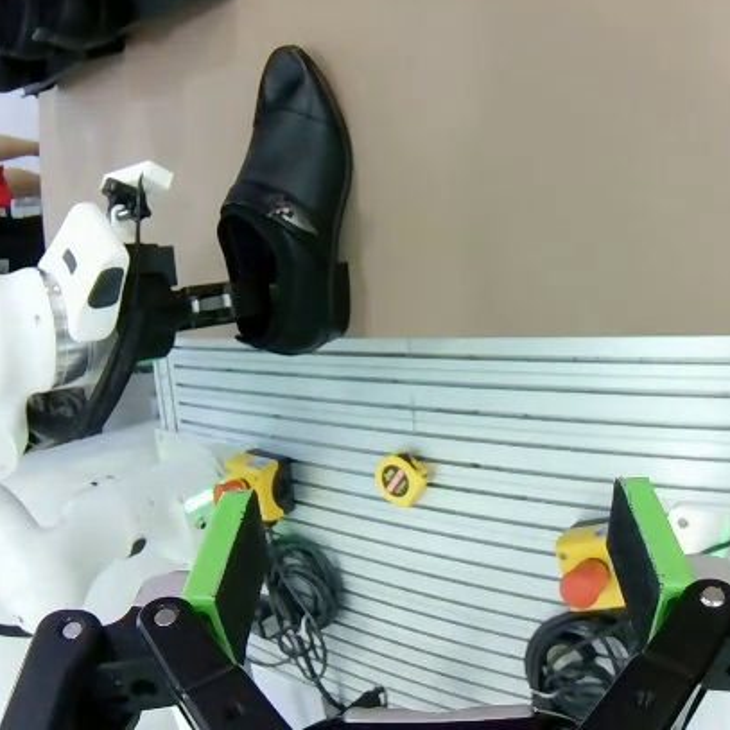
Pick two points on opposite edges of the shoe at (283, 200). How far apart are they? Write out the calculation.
Physical size ≈ 10.0 cm
Edges: (227, 200), (345, 201)
Size in pixels = √((345 - 227)² + (201 - 200)²) = 118 px
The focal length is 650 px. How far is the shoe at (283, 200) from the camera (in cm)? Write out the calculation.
Distance = focal length · physical size / size in pixels = 650 · 10.0 / 118 = 55.1 cm
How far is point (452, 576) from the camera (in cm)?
73.9
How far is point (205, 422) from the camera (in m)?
0.96
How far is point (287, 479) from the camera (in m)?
0.86
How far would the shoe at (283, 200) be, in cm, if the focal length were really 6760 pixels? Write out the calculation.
Distance = focal length · physical size / size in pixels = 6760 · 10.0 / 118 = 572.9 cm
